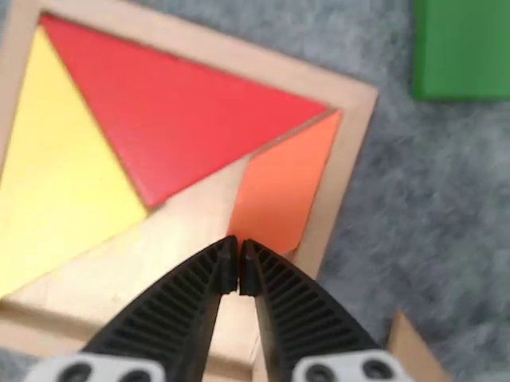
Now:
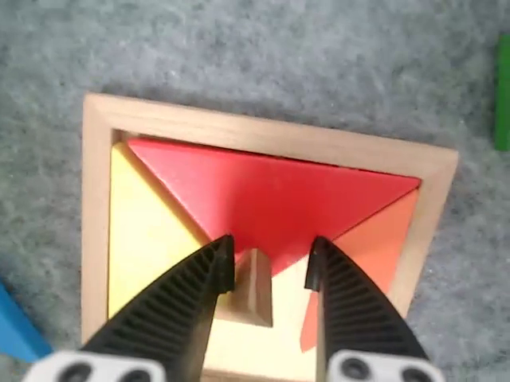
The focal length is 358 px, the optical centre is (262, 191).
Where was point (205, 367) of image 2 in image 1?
[89, 315]
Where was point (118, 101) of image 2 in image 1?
out of view
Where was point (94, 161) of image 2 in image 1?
[13, 43]
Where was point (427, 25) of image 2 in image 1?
out of view
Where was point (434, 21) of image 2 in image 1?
out of view
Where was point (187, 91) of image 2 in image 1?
out of view
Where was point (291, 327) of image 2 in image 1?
hidden
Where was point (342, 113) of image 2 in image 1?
[273, 43]
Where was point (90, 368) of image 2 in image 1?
on the gripper
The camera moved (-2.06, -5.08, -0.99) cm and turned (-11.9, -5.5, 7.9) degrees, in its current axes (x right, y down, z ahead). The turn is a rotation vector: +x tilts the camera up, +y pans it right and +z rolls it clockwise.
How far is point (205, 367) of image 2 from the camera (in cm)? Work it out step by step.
Match in image 1: (89, 315)
Lens distortion: small
Without the rotation = (89, 315) rotated by (11.9, 5.5, -7.9) degrees = (149, 251)
Parallax in y = 251 - 367 = -116 px
Pixels from centre = 251 - 191 = 60 px
Depth = (focal length × move down - pixels from centre × move ahead) / parallax = (358 × (-5.08) - 60 × (-0.99)) / (-116) = (-1818.64 - (-59.4)) / (-116) = -1759.24 / (-116) = 15.2 cm
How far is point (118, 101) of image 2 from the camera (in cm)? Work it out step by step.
Match in image 1: out of view, so can't triangulate
Depth by eye ≈ 11.6 cm
